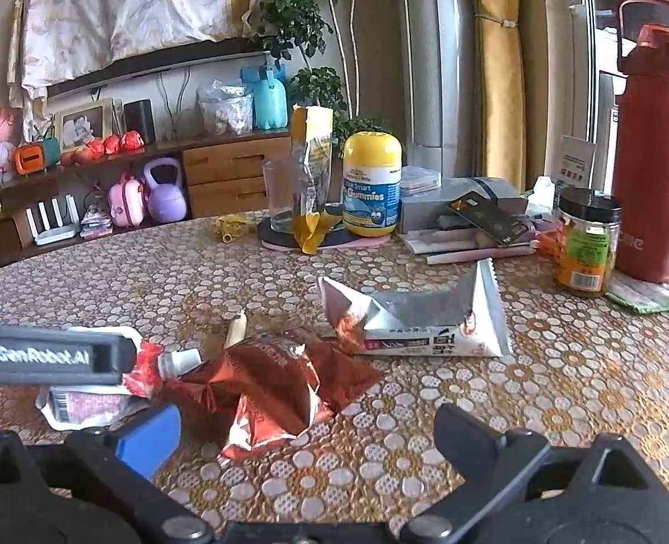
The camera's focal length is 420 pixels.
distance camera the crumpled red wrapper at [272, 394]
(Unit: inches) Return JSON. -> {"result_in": 7.6}
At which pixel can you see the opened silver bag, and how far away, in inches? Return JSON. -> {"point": [417, 315], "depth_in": 9.8}
